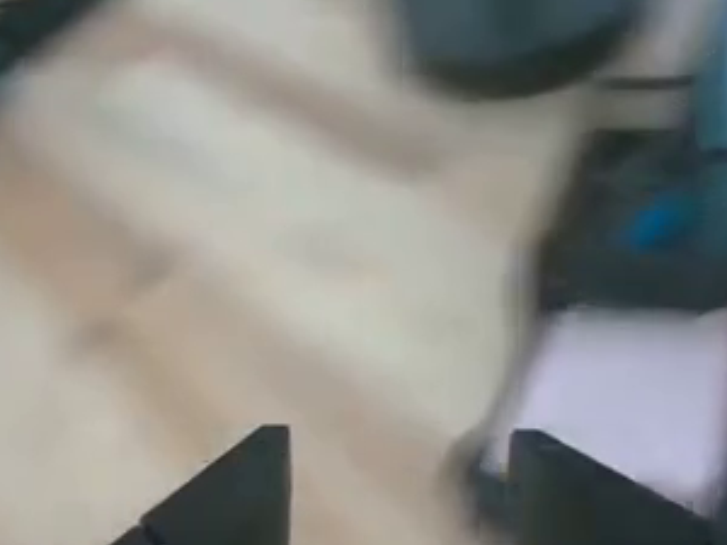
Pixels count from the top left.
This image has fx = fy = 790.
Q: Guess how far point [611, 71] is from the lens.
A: 41.4 cm
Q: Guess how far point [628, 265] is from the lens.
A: 30.1 cm
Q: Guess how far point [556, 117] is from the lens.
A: 40.6 cm
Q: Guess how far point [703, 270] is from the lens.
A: 28.5 cm
